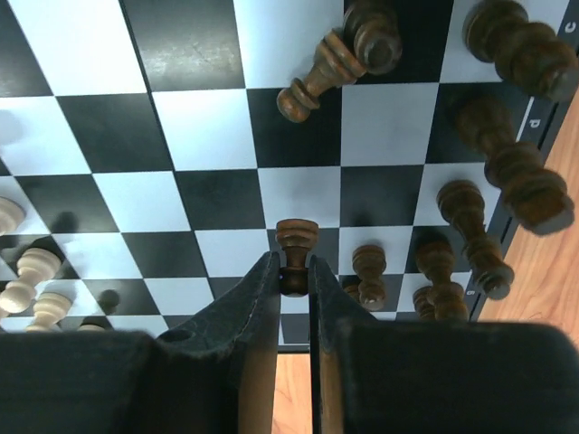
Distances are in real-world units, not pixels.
A straight line from pixel (334, 163) to pixel (375, 184) would be 2.0 centimetres long.
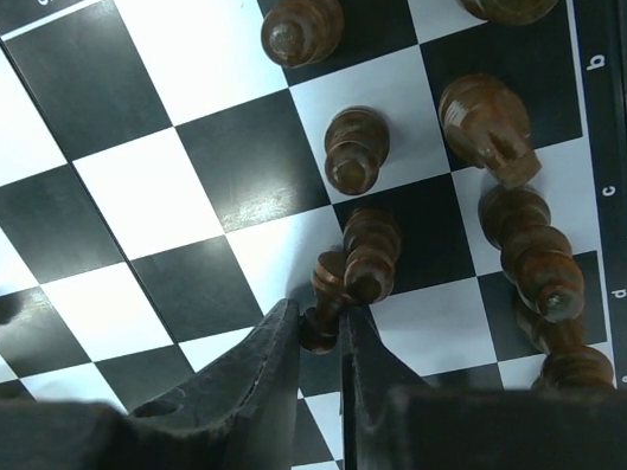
A straight line from pixel (506, 290) to pixel (83, 366) would be 13.9 centimetres long.
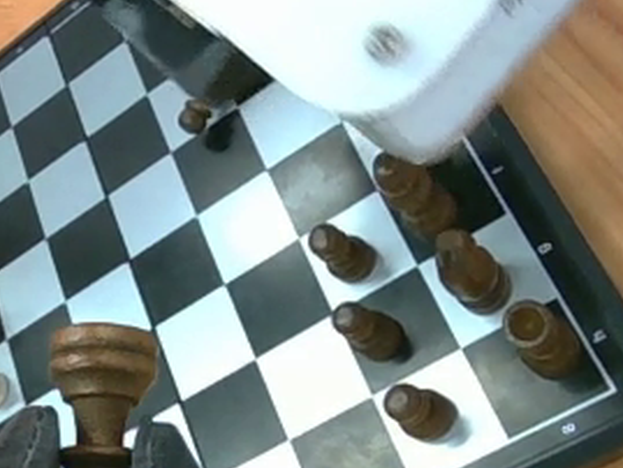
A straight line from pixel (40, 225) to pixel (207, 216) would be 8.1 centimetres long.
